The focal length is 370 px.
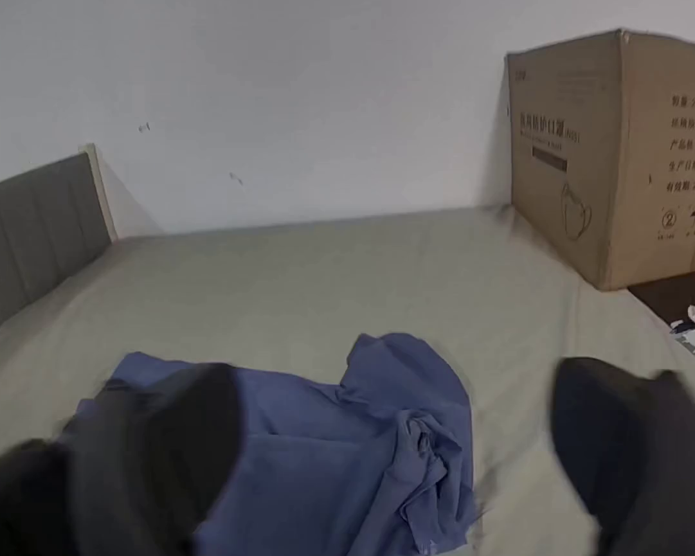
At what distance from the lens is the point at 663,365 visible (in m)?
0.405

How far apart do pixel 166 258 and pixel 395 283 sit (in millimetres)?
720

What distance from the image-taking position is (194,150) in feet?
3.744

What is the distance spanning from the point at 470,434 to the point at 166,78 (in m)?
1.299

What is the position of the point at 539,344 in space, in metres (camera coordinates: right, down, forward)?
(0.299, 0.116, 0.529)

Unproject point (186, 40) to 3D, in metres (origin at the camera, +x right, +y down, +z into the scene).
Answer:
(-0.562, -0.742, 0.960)

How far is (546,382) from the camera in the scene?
1.500ft

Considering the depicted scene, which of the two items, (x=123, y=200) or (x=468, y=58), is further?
(x=123, y=200)

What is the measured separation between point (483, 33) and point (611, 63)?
23.71 inches

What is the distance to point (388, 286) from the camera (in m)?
0.763

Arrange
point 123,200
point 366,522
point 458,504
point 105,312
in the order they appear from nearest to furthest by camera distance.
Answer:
point 366,522 < point 458,504 < point 105,312 < point 123,200

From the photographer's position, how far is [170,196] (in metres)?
1.225

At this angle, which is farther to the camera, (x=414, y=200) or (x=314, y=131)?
(x=414, y=200)

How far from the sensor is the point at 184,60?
0.993 m

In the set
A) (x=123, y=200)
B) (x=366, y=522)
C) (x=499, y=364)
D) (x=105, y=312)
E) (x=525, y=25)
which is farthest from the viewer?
(x=123, y=200)

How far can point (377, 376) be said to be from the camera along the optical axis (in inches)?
19.26

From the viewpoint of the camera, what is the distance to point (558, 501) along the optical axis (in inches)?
11.96

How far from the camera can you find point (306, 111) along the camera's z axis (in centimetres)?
105.6

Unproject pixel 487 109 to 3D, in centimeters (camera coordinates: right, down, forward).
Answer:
(44.0, -52.3, 100.6)

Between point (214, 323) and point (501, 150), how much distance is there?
0.985 metres

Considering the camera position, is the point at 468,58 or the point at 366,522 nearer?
the point at 366,522

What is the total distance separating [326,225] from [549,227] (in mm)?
659

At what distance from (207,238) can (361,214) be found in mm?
521
